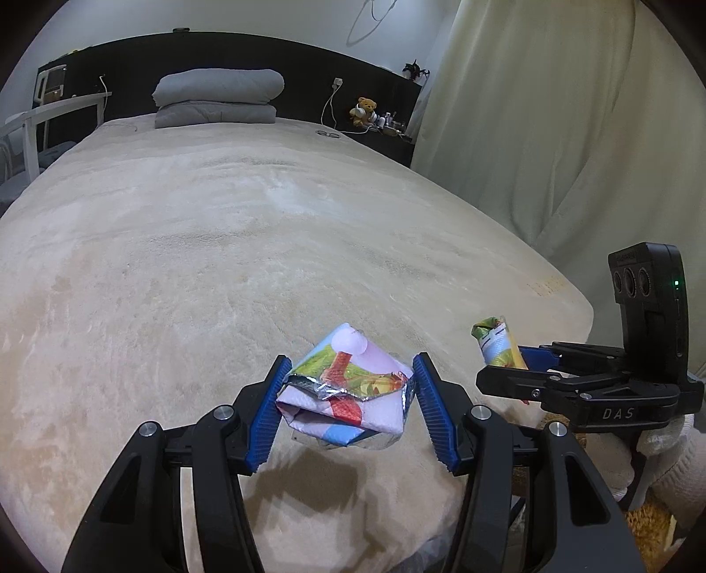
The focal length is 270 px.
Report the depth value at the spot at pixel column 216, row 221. ~30.8 cm
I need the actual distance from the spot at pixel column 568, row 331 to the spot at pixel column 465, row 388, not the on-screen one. ~35.0 cm
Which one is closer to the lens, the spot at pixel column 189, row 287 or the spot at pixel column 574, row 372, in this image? The spot at pixel column 574, row 372
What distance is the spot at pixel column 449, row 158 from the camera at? ~160.2 cm
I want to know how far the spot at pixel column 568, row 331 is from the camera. ~41.2 cm
